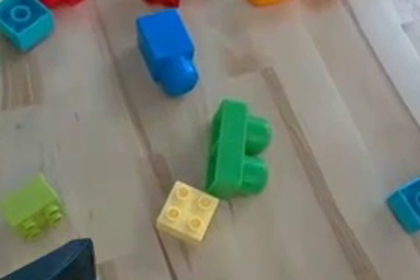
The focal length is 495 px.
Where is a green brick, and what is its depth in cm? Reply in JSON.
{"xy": [233, 148], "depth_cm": 33.4}
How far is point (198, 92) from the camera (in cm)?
38.2
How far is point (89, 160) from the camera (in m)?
0.349
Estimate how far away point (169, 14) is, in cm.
36.6
